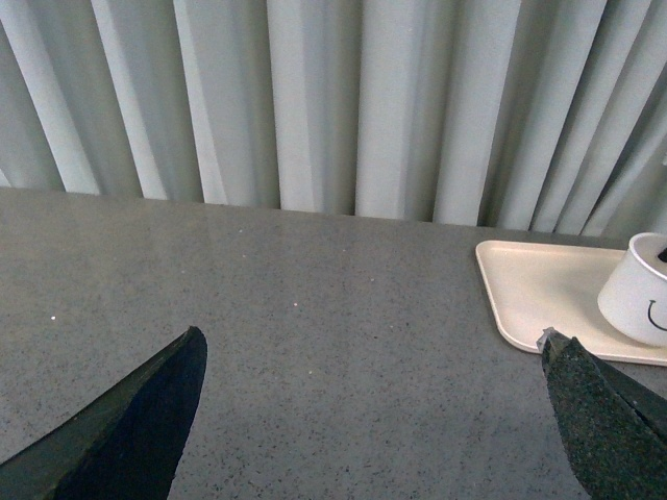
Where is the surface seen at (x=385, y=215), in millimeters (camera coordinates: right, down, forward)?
(86, -68, 684)

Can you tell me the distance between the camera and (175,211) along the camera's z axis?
706mm

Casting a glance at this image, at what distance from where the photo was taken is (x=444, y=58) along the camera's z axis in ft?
1.84

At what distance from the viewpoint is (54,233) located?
63.2 centimetres

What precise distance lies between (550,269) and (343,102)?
378mm

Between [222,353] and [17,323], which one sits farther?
[17,323]

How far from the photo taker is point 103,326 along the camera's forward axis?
455 millimetres

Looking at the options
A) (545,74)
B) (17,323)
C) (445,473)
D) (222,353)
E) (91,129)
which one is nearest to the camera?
(445,473)

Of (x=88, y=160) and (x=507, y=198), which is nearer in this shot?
(x=507, y=198)

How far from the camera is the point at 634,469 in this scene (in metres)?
0.07

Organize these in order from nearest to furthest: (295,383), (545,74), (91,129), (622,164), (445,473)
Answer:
(445,473) < (295,383) < (545,74) < (622,164) < (91,129)

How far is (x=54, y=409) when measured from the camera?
362 mm

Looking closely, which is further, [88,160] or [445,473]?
[88,160]

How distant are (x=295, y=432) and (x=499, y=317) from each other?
0.887 ft

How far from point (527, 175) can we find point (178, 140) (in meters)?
0.55

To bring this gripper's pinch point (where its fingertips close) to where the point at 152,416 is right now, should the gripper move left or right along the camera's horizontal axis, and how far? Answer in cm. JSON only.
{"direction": "left", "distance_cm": 4.2}

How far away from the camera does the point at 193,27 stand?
0.54 metres

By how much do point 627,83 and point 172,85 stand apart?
63.1 cm

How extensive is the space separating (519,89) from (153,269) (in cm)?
55.7

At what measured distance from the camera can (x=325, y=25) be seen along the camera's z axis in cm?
54.9

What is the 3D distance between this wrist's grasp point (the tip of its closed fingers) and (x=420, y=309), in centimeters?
39.8

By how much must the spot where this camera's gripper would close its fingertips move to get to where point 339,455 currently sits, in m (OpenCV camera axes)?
(-0.004, 0.137, 0.227)

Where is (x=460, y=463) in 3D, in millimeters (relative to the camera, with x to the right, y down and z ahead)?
(100, 163, 325)

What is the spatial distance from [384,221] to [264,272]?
9.29 inches

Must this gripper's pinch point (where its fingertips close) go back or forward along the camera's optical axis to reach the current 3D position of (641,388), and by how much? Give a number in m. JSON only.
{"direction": "back", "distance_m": 0.024}

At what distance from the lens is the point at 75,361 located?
0.41 meters

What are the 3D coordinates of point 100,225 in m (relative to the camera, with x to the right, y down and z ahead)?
(-0.370, -0.049, 0.658)
